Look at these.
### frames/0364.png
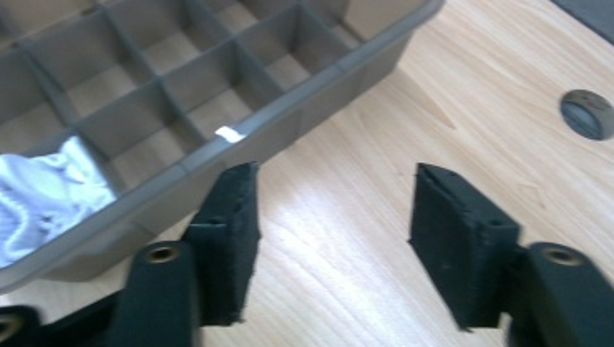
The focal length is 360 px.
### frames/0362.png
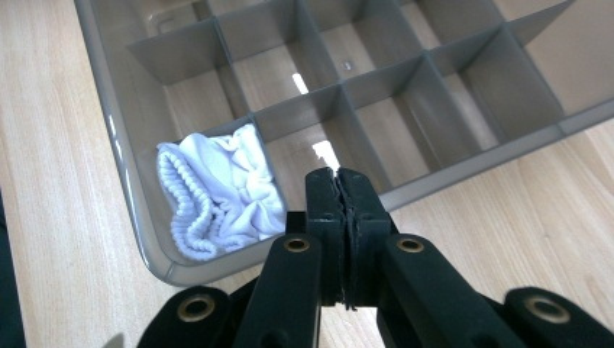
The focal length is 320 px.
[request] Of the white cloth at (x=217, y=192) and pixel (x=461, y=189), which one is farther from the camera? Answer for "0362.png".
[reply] pixel (x=461, y=189)
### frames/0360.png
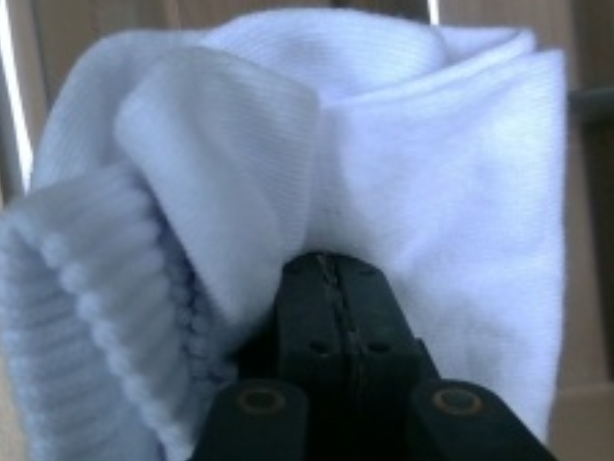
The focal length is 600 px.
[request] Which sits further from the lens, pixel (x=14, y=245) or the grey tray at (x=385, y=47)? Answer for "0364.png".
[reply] the grey tray at (x=385, y=47)
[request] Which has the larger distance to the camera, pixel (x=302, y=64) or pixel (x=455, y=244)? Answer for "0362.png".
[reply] pixel (x=302, y=64)
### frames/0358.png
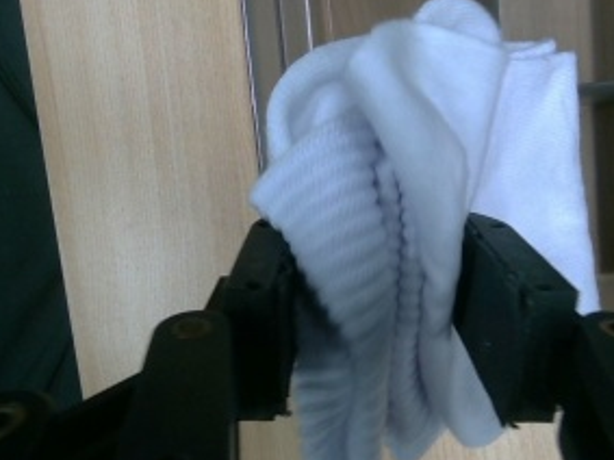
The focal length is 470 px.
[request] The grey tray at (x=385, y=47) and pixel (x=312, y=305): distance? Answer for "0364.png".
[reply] about 0.168 meters
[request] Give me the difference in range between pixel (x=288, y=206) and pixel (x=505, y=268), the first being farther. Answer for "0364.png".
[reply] about 0.185 meters
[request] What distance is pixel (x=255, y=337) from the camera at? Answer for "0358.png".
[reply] about 0.075 meters
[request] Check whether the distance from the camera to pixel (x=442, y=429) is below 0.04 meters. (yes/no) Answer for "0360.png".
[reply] no
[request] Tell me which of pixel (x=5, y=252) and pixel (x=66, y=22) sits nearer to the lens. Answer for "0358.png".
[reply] pixel (x=66, y=22)
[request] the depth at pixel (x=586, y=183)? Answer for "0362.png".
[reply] about 0.236 meters
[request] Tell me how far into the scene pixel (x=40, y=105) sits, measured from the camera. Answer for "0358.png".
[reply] about 0.216 meters
